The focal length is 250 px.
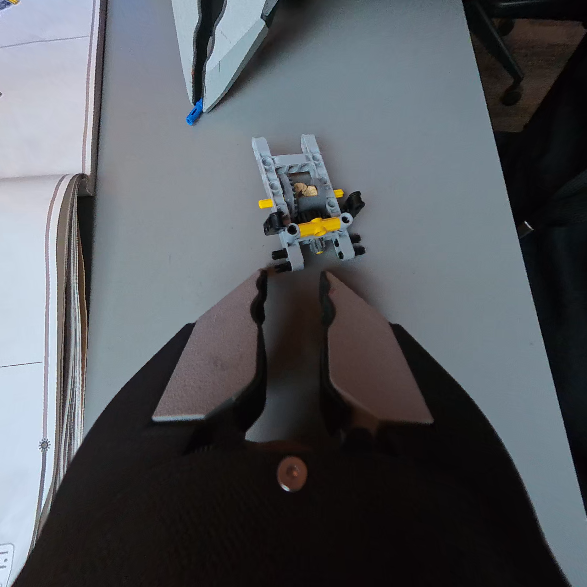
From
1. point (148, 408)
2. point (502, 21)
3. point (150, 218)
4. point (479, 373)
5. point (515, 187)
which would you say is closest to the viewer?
point (148, 408)

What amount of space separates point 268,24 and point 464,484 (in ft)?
0.765

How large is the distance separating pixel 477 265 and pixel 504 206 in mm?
48

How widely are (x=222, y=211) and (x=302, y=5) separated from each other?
19.8 centimetres

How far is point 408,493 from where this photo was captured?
0.153ft

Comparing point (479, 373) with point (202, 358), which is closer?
point (202, 358)

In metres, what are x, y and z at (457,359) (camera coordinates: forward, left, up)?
(0.142, -0.093, -0.037)

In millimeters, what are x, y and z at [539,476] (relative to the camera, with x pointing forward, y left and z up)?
(127, -125, -93)

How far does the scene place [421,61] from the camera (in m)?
0.197

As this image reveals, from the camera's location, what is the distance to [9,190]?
156 millimetres

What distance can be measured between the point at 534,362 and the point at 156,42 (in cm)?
34.7

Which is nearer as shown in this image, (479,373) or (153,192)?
(479,373)

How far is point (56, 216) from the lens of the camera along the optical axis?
0.145 meters

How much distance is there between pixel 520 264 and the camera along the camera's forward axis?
155 millimetres

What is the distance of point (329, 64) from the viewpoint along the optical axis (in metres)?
0.197

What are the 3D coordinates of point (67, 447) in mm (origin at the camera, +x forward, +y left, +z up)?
(131, 117, -80)

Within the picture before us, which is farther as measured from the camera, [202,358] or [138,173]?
[138,173]

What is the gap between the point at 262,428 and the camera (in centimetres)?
13.5

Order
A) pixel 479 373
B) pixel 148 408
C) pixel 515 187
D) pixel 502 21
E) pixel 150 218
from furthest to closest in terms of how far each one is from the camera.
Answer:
pixel 502 21
pixel 515 187
pixel 150 218
pixel 479 373
pixel 148 408

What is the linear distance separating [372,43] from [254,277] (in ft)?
0.727

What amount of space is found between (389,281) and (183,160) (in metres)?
0.161

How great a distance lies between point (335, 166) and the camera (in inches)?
6.90

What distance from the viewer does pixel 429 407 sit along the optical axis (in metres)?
0.065
